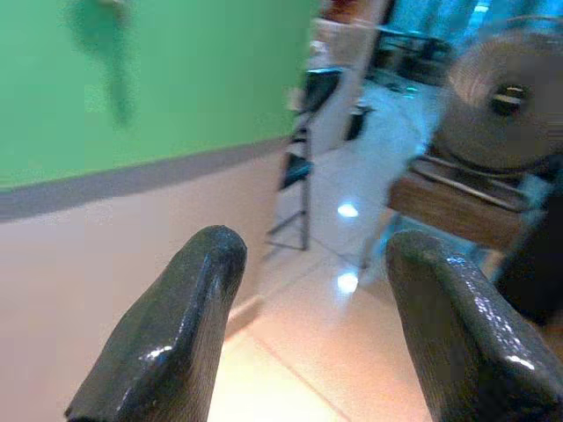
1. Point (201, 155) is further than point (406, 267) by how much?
It's 52.8 centimetres deeper.
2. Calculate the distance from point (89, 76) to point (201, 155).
They're about 23.4 centimetres apart.
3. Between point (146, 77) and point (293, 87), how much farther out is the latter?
25.5 centimetres farther.
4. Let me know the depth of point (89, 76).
Roughly 40.6 centimetres.
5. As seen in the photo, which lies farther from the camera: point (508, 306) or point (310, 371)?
Point (310, 371) is the more distant one.
